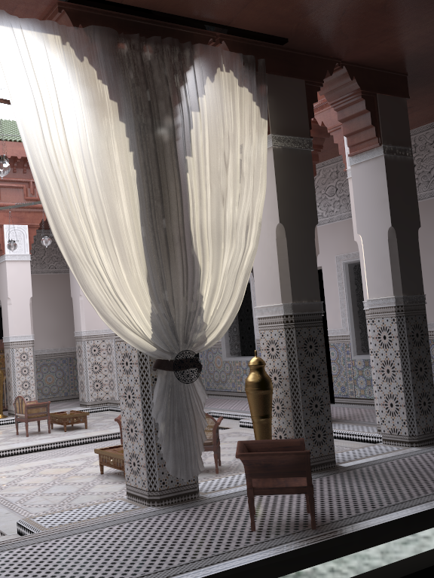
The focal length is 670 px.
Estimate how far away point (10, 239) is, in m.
5.23
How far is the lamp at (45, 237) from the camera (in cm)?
515.5
